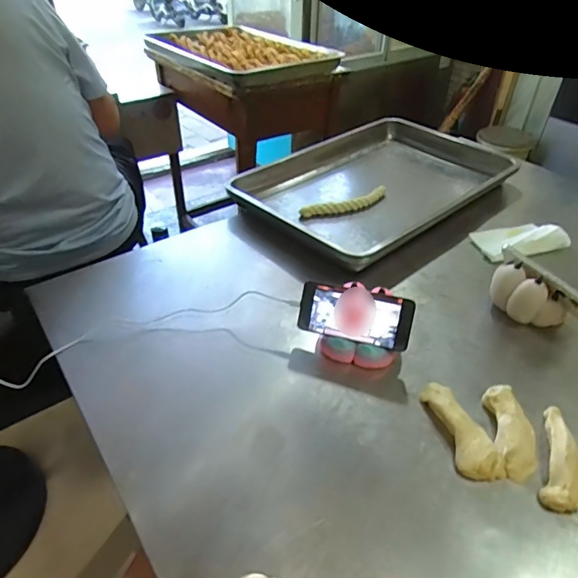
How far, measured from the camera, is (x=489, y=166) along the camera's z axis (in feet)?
4.342

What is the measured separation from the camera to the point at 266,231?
94.0 centimetres

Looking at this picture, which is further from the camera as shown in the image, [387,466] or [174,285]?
[174,285]

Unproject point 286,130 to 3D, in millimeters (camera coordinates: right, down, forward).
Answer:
(-7, -491, 1393)

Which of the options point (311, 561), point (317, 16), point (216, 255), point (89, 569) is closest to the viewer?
point (311, 561)

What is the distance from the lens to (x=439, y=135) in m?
1.344

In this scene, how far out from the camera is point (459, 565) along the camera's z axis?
46.5 centimetres

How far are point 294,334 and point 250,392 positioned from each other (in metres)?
0.126

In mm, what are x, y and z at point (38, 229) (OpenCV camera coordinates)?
(-553, -132, 992)

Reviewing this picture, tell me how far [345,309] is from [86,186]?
688 mm

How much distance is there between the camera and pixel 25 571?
1.055m

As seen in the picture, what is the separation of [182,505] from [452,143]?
1.238 meters

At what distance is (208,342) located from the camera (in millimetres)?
679

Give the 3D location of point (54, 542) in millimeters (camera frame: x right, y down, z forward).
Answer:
(-576, 622, 1101)

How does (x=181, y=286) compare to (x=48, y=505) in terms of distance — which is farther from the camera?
(x=48, y=505)

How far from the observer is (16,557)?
3.607 ft

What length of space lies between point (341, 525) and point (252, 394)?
204 millimetres

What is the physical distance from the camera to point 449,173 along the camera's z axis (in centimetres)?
118.7

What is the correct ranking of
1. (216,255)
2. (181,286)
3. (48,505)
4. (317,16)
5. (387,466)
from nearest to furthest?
(387,466)
(181,286)
(216,255)
(48,505)
(317,16)

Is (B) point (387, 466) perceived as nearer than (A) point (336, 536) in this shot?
No

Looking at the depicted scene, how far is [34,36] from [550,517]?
1042 mm

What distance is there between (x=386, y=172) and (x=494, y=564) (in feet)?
3.068

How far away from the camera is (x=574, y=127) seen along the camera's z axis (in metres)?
2.137
